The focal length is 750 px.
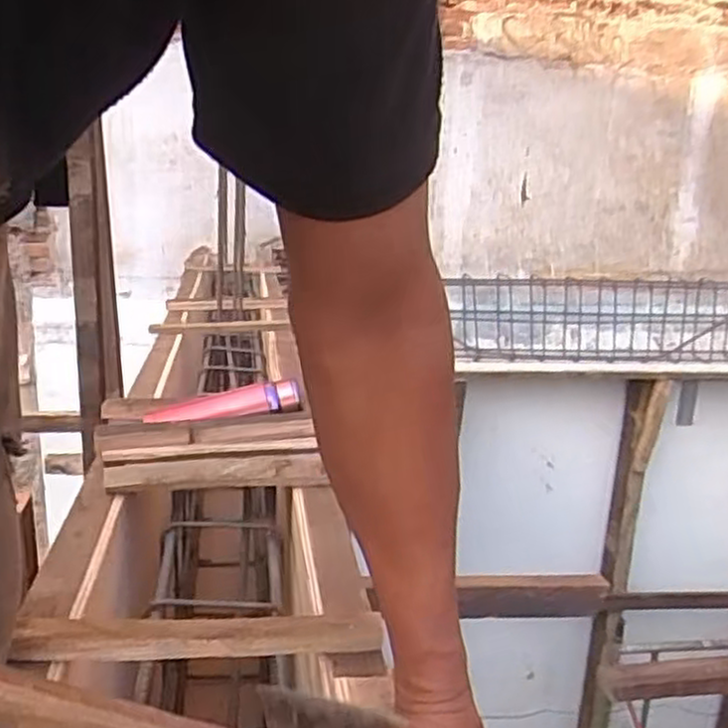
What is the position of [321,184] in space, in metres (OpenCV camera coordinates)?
(-0.020, -0.082, 0.343)

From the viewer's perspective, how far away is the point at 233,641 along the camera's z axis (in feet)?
1.969

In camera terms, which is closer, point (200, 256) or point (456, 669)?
point (456, 669)

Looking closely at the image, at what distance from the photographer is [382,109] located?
1.056 ft

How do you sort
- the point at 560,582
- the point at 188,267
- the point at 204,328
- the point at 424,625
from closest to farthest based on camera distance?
the point at 424,625 → the point at 560,582 → the point at 204,328 → the point at 188,267

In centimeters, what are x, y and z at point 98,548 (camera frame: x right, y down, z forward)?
(-27.5, 19.1, 75.8)

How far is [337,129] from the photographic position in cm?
33.4

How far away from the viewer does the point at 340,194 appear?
0.341 meters

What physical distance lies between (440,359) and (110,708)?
0.766 ft

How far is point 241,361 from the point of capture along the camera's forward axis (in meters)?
1.788

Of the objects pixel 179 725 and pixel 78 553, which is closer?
pixel 179 725

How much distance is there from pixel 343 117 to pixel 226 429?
712 millimetres

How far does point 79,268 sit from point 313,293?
1640mm

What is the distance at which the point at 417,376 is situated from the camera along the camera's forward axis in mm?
397

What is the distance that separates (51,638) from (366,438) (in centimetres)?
36.8

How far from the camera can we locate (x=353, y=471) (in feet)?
1.338

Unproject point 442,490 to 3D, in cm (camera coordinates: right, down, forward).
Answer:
(4.5, 7.3, 43.3)

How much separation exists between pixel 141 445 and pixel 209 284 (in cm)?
198.7

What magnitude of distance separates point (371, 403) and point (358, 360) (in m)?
0.025

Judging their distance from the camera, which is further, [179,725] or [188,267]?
[188,267]

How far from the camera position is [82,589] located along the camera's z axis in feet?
2.255

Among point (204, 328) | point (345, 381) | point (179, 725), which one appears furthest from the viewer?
point (204, 328)

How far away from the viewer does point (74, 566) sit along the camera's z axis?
72.3 cm
